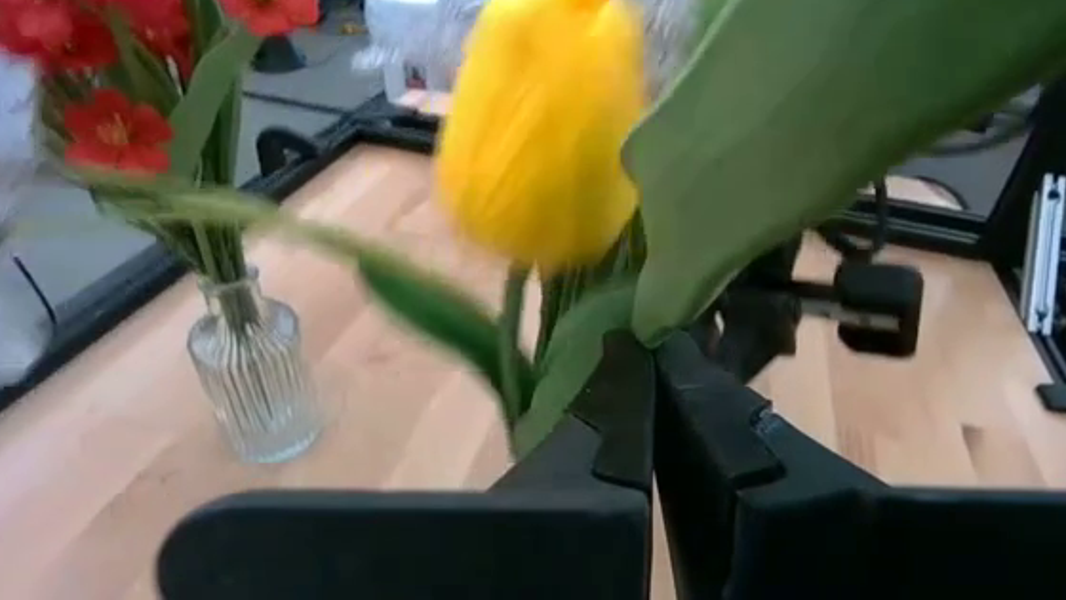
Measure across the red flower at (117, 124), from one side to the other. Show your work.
Real size ≈ 2.7 cm
Edges: (112, 169), (121, 95)
Size in pixels = √((121 - 112)² + (169 - 95)²) = 75 px
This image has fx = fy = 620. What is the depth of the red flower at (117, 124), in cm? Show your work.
Distance = focal length · real size / size in pixels = 620 · 2.7 / 75 = 22.3 cm
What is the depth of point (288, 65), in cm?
340.4
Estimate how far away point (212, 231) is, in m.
0.301
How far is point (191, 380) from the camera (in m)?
0.433
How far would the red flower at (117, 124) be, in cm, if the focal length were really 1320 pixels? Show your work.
Distance = focal length · real size / size in pixels = 1320 · 2.7 / 75 = 47.5 cm
